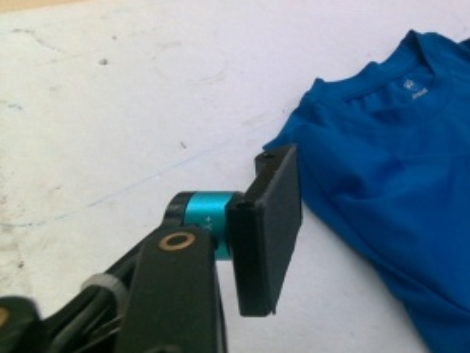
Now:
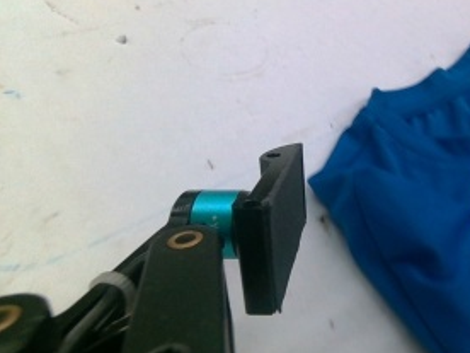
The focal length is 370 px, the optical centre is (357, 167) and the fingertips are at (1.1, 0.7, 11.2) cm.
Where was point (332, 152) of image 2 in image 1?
[283, 128]
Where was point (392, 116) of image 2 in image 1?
[332, 98]
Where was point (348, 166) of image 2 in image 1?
[295, 135]
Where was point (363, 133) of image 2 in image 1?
[308, 112]
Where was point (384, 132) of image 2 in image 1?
[324, 108]
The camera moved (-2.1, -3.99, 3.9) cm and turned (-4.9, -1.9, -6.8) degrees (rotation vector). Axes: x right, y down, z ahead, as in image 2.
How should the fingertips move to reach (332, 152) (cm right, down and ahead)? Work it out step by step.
Match in image 1: (283, 128)
Lens distortion: small
Without the rotation = (283, 128) rotated by (4.9, 1.9, 6.8) degrees = (302, 88)
Disparity in y = 88 - 152 = -64 px
Pixels from centre = 88 - 167 = -79 px
Depth = (focal length × move down - pixels from centre × move ahead) / disparity = (370 × (-3.99) - (-79) × 3.9) / (-64) = (-1476.3 - (-308.1)) / (-64) = -1168.2 / (-64) = 18.3 cm
Right of the camera = (x - centre x) × depth / focal length = (332 - 357) × 18.3 / 370 = -1.2 cm
Down from the camera = (y - centre y) × depth / focal length = (152 - 167) × 18.3 / 370 = -0.7 cm
Offset = (right, down, depth) - fingertips = (-1.2, -0.7, 18.3) - (1.1, 0.7, 11.2) = (-2.3, -1.4, 7.1) cm
Between the fingers? no
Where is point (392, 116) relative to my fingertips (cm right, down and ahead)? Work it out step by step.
Match in image 1: (332, 98)
Lens distortion: small
Without the rotation = (332, 98) rotated by (4.9, 1.9, 6.8) degrees = (354, 63)
Disparity in y = 63 - 116 = -53 px
Pixels from centre = 63 - 167 = -104 px
Depth = (focal length × move down - pixels from centre × move ahead) / disparity = (370 × (-3.99) - (-104) × 3.9) / (-53) = (-1476.3 - (-405.6)) / (-53) = -1070.7 / (-53) = 20.2 cm
Right of the camera = (x - centre x) × depth / focal length = (392 - 357) × 20.2 / 370 = 1.9 cm
Down from the camera = (y - centre y) × depth / focal length = (116 - 167) × 20.2 / 370 = -2.8 cm
Offset = (right, down, depth) - fingertips = (1.9, -2.8, 20.2) - (1.1, 0.7, 11.2) = (0.8, -3.5, 9.0) cm
Between the fingers? no
